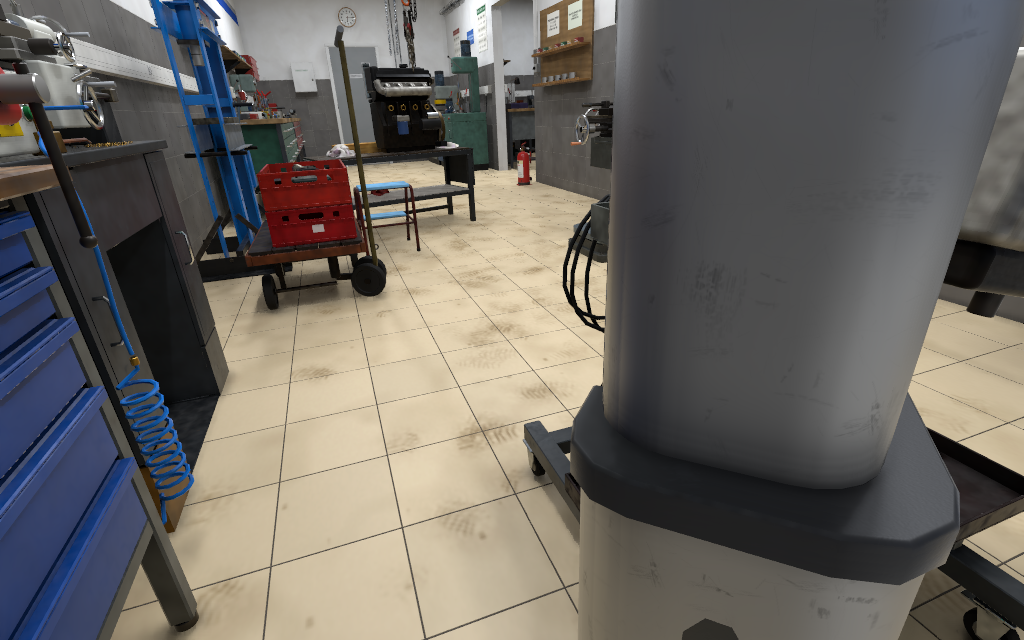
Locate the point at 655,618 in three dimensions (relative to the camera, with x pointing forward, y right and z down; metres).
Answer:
(0.173, 0.051, 0.106)

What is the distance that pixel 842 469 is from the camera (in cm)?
14.3

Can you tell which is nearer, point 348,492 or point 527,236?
point 348,492

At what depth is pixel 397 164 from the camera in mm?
9292

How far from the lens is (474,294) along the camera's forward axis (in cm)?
252.5

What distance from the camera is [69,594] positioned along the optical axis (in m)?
0.557

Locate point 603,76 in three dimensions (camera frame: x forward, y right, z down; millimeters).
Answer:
(4461, 835, -2222)

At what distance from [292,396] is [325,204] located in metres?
0.993

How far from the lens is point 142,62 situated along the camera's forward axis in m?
2.829

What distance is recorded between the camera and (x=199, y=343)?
1606 millimetres

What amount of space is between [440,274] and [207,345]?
4.610 ft

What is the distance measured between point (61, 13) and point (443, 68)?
316.09 inches

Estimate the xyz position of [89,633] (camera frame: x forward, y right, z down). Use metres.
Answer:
(0.607, -0.525, 0.390)

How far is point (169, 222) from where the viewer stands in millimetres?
1478

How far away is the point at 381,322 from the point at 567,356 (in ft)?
2.951

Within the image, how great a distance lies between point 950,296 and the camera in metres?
2.181

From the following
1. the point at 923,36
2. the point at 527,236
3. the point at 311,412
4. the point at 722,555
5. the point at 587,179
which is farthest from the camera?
the point at 587,179

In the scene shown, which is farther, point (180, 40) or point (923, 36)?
point (180, 40)

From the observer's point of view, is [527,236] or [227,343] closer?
[227,343]

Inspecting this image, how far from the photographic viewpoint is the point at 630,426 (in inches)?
6.63

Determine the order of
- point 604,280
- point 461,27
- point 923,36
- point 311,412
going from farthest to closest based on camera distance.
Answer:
point 461,27
point 604,280
point 311,412
point 923,36

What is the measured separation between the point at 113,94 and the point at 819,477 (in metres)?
1.921

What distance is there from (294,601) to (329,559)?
10.3 centimetres
